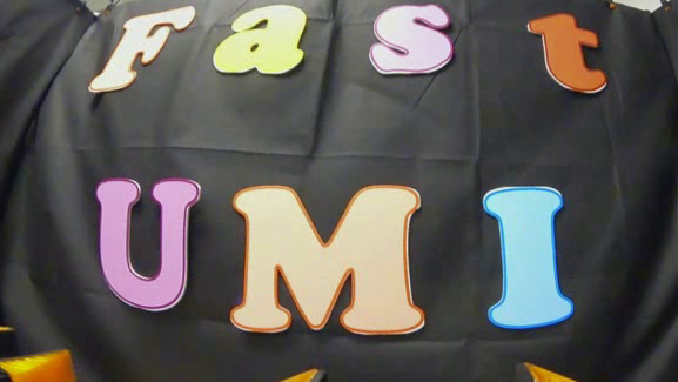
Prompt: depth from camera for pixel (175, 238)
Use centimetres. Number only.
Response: 68.7

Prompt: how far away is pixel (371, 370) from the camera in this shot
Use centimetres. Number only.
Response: 61.0

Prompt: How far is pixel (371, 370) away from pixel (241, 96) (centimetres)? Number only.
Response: 67.6

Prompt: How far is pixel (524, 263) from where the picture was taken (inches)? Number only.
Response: 24.8

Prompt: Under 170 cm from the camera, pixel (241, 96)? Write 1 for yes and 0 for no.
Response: 1

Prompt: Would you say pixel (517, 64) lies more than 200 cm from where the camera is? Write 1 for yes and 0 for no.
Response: 0

